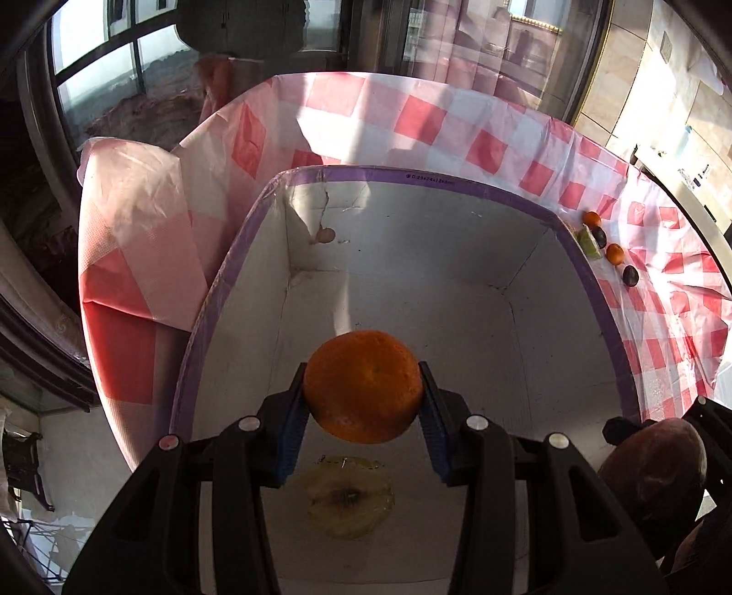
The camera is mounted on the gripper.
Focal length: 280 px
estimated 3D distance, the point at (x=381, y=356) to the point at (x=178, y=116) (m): 1.77
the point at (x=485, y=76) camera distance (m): 0.45
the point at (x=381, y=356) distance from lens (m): 0.10
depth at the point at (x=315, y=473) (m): 0.16
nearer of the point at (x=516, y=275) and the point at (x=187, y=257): point at (x=187, y=257)
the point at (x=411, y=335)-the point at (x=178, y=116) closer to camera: point at (x=411, y=335)
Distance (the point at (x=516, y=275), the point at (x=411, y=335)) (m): 0.13
